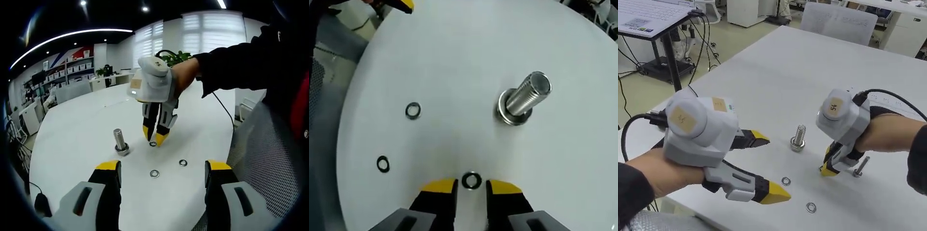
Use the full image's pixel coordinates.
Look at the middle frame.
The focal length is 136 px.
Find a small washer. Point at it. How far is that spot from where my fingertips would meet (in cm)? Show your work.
Where the fingertips would meet: pixel (470, 183), depth ≈ 12.5 cm
Small washer: pixel (472, 180), depth ≈ 12.3 cm
Ahead = object depth − fingertip depth = 12.3 − 12.5 = -0.2 cm
Right of the fingertips ≈ 0.2 cm
Down from the fingertips ≈ -0.5 cm
Straight-line distance = √(ahead² + right² + down²) = √((-0.2)² + 0.2² + (-0.5)²) = 0.6 cm
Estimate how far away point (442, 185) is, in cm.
8.9
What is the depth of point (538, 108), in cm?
13.9
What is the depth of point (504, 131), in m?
0.134
